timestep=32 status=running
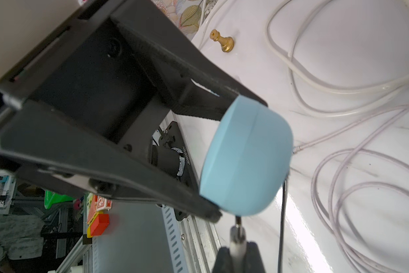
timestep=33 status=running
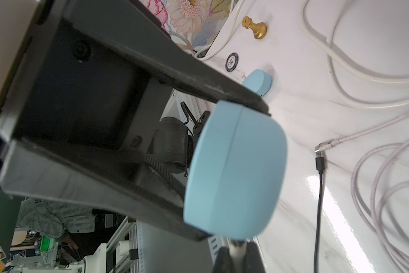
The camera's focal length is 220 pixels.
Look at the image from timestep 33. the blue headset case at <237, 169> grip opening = 27 millimetres
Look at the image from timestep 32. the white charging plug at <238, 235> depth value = 86 millimetres
